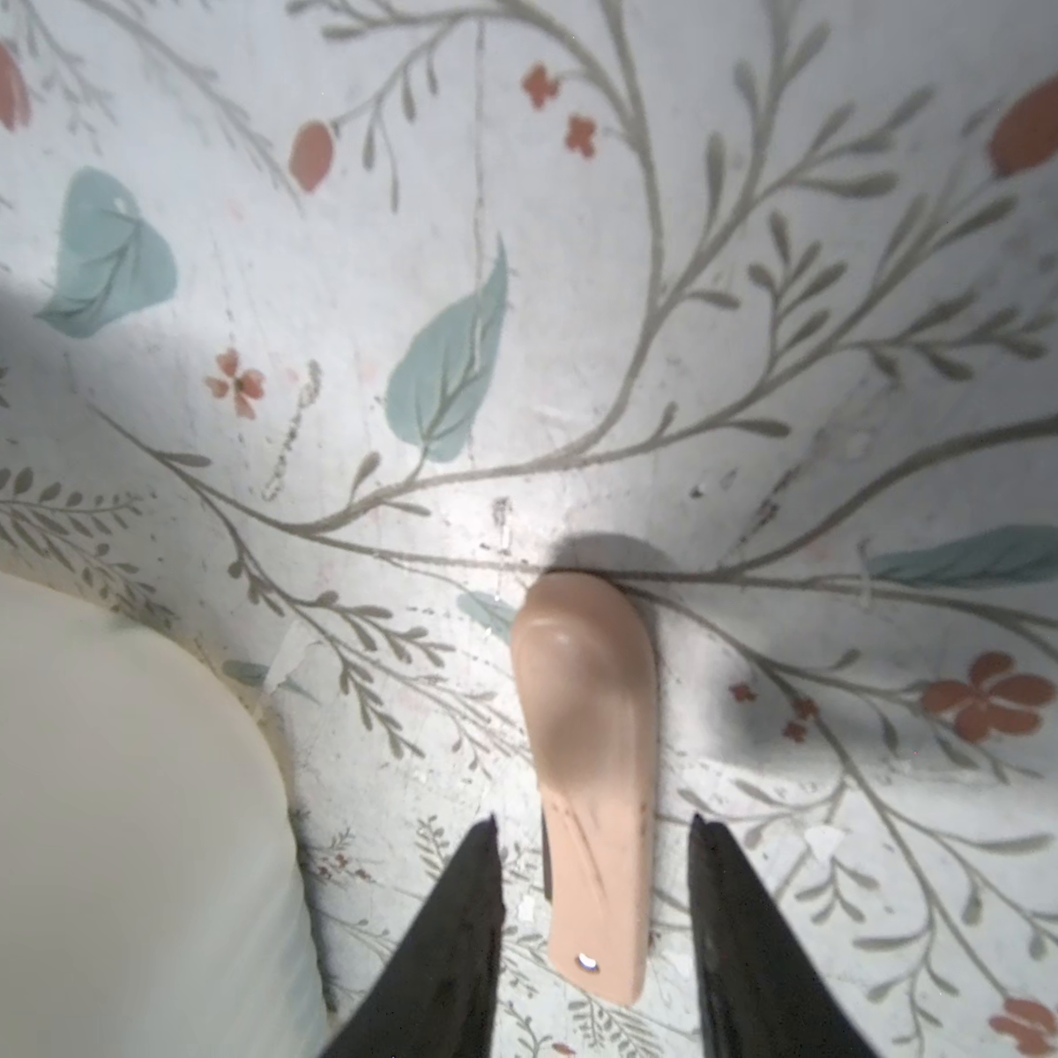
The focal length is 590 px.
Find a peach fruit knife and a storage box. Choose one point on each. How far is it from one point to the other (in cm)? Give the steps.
Peach fruit knife: at (591, 787), depth ≈ 9.9 cm
Storage box: at (11, 780), depth ≈ 9.3 cm
Gap across the image ≈ 9.0 cm
Depth gap = 9.9 − 9.3 = 0.6 cm
Total distance = √(gap across the image² + depth gap²) = √(9.0² + 0.6²) = 9.0 cm
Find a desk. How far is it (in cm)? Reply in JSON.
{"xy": [974, 413], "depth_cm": 7.1}
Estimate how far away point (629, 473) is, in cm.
8.6
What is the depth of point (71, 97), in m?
0.09
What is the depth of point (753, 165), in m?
0.07
